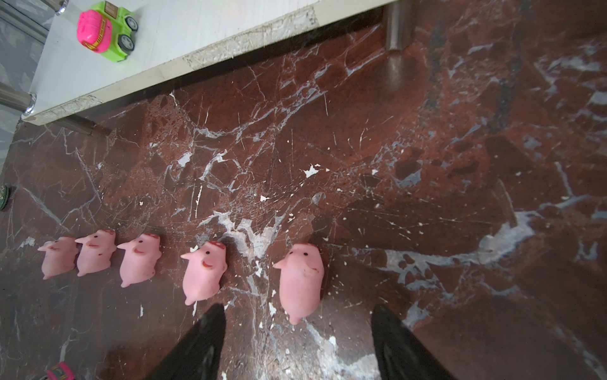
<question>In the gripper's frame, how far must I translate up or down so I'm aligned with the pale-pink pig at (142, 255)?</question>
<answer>Down by 61 millimetres.</answer>
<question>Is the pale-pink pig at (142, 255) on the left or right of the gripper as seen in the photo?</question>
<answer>Left.</answer>
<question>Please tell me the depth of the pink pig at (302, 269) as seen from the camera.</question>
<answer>Roughly 145 millimetres.</answer>
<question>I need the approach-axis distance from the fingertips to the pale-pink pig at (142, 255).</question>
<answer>Roughly 103 millimetres.</answer>
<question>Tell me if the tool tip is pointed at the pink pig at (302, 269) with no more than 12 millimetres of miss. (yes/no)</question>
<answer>No.</answer>
